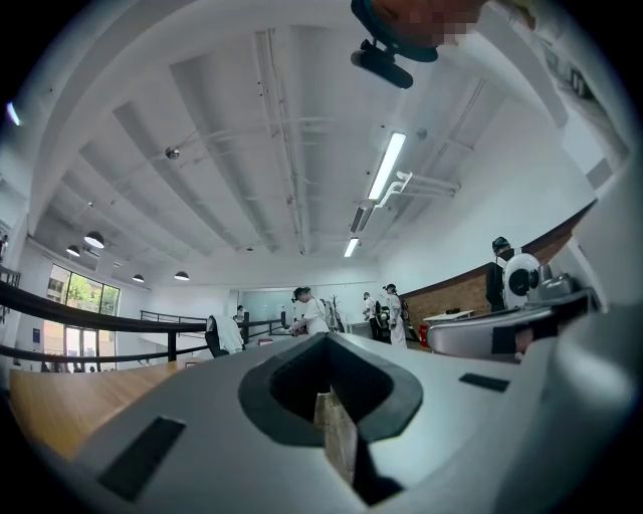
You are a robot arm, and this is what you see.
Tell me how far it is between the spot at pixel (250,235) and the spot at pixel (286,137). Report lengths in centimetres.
370.6 centimetres or so.
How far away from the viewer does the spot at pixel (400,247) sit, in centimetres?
It's roughly 432.3 centimetres from the lens.
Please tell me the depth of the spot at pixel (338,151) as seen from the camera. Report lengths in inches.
Its depth is about 86.7 inches.
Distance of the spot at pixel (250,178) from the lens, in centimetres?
Its depth is about 270.7 centimetres.
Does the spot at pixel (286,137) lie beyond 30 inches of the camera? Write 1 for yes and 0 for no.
1
